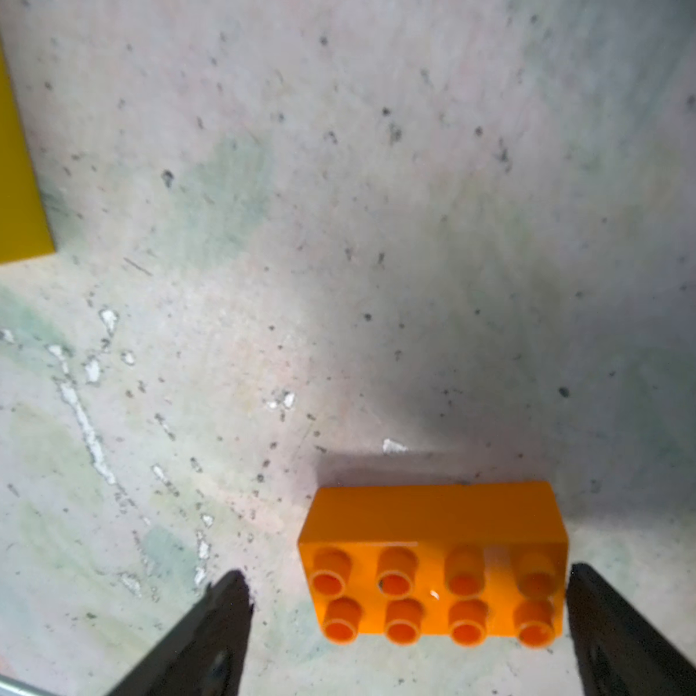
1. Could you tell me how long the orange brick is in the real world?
That's around 6.2 cm.
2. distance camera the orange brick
Roughly 9.3 cm.
